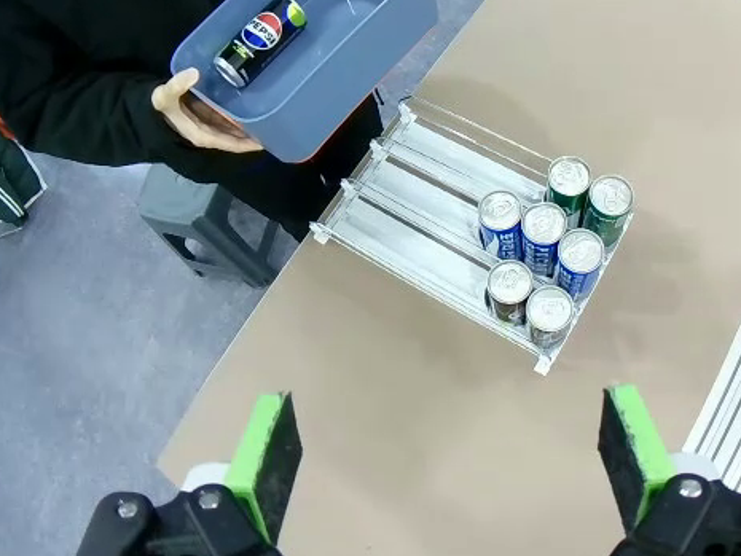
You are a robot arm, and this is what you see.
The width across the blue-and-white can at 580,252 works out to 4.7 centimetres.
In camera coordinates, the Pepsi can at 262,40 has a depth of 61.7 centimetres.
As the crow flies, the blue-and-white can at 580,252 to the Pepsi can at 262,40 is 43.5 centimetres.
